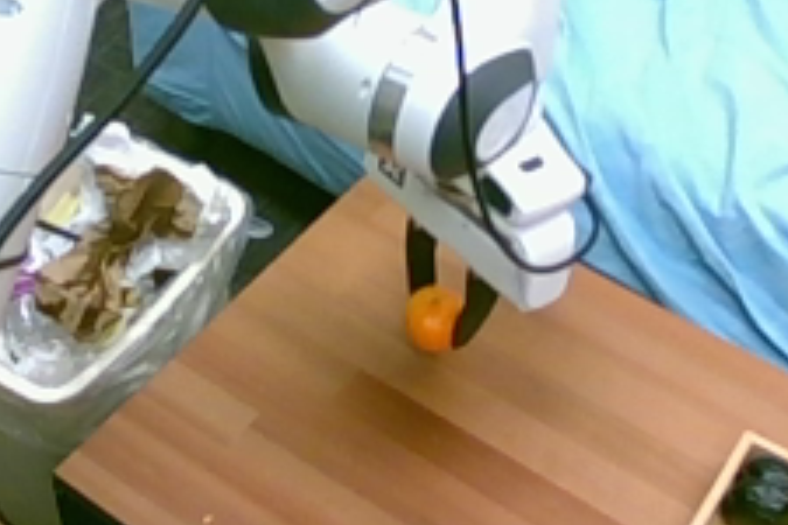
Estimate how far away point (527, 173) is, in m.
0.970
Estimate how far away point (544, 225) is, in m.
0.977
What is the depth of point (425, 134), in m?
0.868
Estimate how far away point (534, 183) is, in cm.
96.6
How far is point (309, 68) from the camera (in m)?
0.896
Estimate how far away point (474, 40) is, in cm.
87.3
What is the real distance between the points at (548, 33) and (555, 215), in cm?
13.4
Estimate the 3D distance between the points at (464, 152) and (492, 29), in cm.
8.2
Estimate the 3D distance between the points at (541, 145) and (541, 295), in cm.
10.9
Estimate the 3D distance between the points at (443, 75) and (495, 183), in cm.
13.0
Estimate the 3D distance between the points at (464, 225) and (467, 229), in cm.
0.4
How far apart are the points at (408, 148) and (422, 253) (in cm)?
24.3
